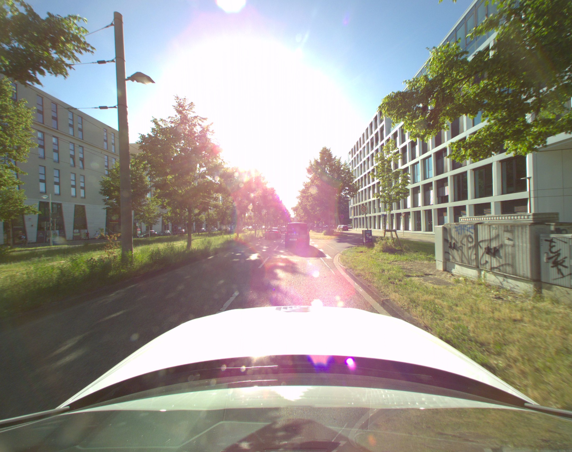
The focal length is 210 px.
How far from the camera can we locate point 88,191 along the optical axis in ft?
143

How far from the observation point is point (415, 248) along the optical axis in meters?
11.9

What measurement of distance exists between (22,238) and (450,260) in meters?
43.7

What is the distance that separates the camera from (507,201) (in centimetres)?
1775

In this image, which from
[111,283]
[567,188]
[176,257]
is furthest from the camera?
[567,188]

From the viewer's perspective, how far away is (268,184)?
32.1m

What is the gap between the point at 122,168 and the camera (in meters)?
7.56

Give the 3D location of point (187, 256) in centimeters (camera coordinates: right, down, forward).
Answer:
(-445, 134, 929)

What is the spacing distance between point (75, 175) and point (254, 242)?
44486mm

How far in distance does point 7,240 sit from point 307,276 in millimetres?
48623

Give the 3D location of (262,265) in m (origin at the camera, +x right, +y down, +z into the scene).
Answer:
(-1.08, 1.57, 8.38)

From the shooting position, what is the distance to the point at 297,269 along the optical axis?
24.9 feet

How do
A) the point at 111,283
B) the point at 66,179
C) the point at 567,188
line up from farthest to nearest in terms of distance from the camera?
the point at 66,179
the point at 567,188
the point at 111,283

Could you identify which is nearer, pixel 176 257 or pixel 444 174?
pixel 176 257

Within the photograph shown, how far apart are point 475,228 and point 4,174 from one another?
24.4 meters

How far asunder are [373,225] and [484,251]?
4532 centimetres

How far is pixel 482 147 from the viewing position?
440cm

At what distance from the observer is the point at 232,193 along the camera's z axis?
65.9 feet

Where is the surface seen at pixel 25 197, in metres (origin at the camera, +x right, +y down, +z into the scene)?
(-27.12, -2.76, 21.93)

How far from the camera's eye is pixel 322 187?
28723 millimetres

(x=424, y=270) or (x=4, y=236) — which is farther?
(x=4, y=236)

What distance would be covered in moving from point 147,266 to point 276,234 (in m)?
17.1

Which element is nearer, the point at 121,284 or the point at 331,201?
the point at 121,284
